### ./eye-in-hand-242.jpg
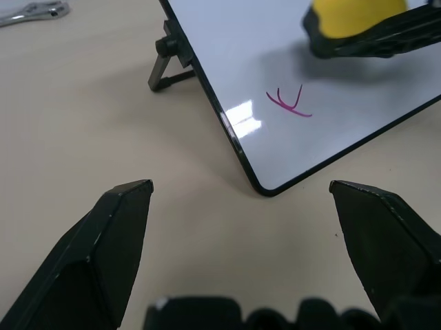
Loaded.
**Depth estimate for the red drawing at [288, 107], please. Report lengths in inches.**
7.5

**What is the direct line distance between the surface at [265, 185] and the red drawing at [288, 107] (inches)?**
2.3

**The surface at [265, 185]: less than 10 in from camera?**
yes

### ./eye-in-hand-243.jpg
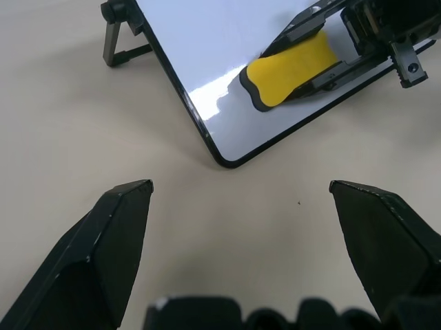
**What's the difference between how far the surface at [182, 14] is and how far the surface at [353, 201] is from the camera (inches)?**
3.3

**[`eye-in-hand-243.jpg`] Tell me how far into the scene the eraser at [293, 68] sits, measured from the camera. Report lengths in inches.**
7.3

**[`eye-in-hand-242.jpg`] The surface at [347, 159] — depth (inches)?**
8.0

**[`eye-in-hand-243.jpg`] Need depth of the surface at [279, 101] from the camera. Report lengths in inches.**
7.2

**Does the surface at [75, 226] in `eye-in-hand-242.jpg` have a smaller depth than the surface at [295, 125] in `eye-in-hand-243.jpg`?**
yes

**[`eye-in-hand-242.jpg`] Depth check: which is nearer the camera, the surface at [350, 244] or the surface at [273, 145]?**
surface at [350, 244]

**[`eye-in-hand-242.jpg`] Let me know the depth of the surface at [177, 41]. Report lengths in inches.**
6.8

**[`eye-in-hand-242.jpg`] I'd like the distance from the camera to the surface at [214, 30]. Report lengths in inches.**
7.2

